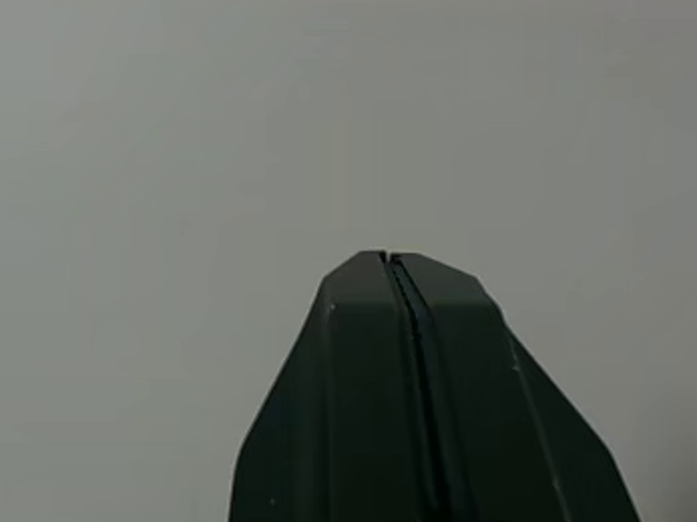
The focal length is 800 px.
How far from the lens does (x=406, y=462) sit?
0.06 metres

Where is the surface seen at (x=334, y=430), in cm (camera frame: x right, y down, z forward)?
(-0.1, 1.3, 6.4)

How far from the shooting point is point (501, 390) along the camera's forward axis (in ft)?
0.23

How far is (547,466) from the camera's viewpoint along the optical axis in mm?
65

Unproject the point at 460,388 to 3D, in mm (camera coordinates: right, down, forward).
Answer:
(9, 11, 69)

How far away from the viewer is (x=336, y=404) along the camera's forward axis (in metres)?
0.07

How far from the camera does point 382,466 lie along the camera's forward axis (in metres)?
0.06

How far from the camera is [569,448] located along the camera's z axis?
68mm

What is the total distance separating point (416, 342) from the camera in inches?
2.87

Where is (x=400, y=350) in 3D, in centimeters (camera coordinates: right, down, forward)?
(0.4, 0.8, 7.1)

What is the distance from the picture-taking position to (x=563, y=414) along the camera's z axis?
71 mm

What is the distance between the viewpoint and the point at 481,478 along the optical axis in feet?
0.21
